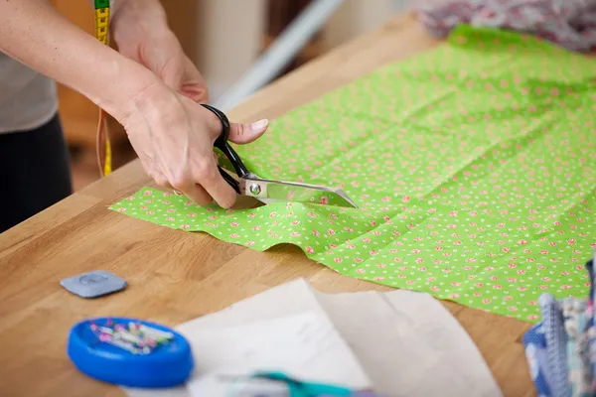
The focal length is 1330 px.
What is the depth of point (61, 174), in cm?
155.8
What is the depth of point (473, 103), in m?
1.648
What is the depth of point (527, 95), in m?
1.669
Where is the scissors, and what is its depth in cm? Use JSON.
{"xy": [267, 185], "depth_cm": 131.3}
